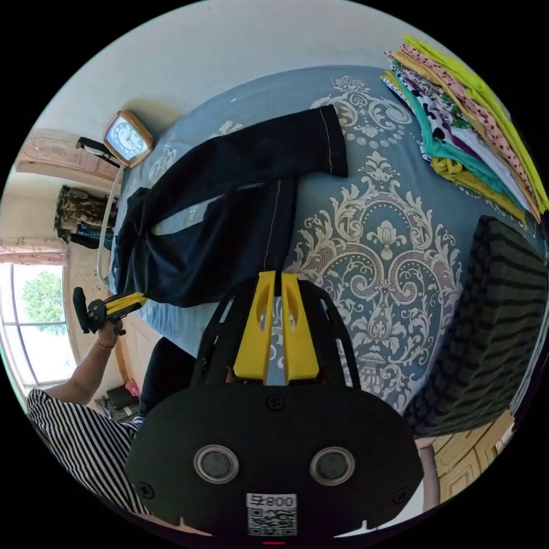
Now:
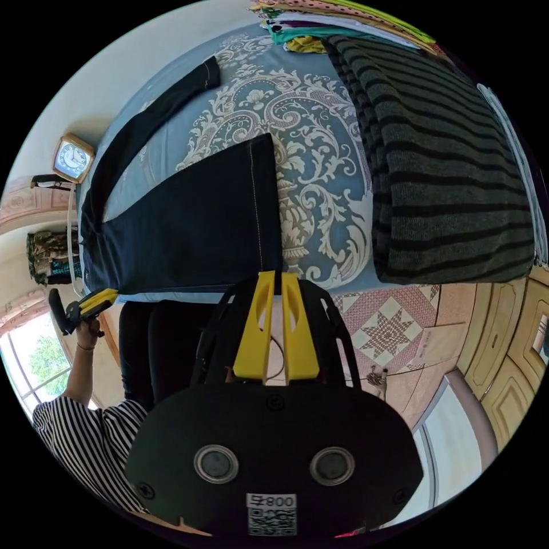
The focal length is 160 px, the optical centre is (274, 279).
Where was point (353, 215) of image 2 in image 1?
[406, 389]
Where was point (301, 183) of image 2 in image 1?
[388, 361]
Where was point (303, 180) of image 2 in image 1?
[391, 359]
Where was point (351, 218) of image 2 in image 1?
[404, 390]
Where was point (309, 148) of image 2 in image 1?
[408, 333]
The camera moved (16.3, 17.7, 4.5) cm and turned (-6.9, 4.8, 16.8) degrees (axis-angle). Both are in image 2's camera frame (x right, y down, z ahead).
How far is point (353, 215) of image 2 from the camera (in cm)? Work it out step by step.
Same point in image 1: (406, 389)
Lens distortion: too large to triangulate
Estimated depth ≈ 17.7 cm
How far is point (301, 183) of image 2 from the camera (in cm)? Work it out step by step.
Same point in image 1: (388, 361)
Lens distortion: too large to triangulate
Estimated depth ≈ 18.8 cm
